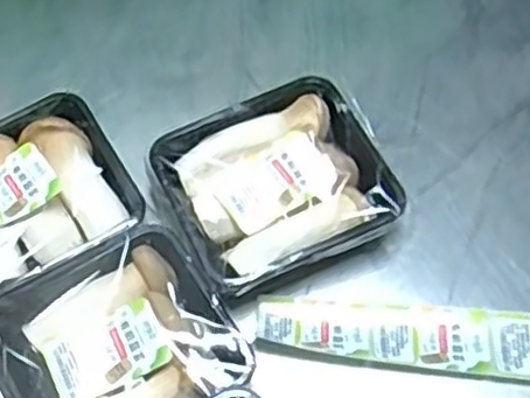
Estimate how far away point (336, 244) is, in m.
0.569
